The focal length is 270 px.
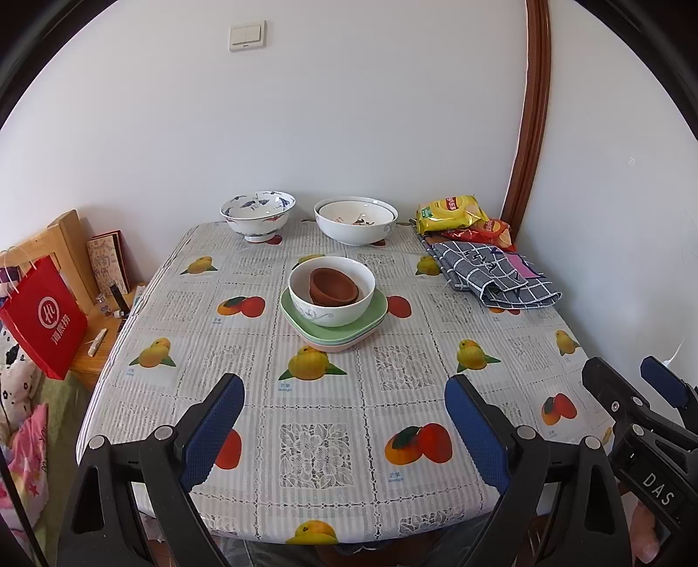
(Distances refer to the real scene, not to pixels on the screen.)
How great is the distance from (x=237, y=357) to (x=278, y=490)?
0.633ft

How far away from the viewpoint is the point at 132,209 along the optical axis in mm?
599

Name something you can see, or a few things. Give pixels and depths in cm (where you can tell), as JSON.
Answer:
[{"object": "table", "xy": [314, 444], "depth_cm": 26.9}, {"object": "larger white bowl", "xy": [356, 222]}, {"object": "folded grey checked cloth", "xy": [493, 272]}, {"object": "red paper bag", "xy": [44, 314]}, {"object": "blue-patterned footed bowl", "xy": [258, 215]}]

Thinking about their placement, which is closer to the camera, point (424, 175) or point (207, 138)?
point (207, 138)

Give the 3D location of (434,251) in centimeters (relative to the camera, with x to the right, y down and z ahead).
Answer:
(20.0, -11.6, 57.1)

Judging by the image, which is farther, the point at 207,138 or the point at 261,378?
the point at 207,138

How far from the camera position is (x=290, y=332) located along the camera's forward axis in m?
0.397

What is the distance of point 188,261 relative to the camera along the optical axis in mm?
523

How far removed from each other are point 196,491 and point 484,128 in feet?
3.208

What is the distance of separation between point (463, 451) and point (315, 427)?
183 millimetres

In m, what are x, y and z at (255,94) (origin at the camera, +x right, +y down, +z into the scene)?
(-0.218, -0.510, 0.482)

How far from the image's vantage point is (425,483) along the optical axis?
237 mm

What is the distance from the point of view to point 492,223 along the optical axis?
623mm

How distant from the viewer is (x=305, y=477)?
240 mm

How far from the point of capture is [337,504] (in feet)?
0.717

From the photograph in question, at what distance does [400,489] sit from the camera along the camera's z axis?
0.233 meters

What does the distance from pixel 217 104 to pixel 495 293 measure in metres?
0.776

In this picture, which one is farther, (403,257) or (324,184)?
(324,184)
